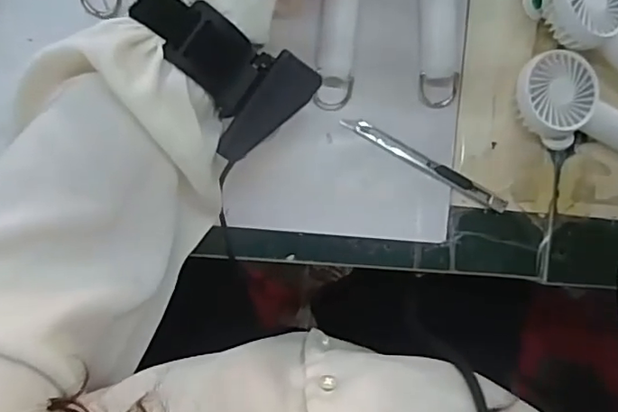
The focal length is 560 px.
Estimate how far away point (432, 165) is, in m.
0.410
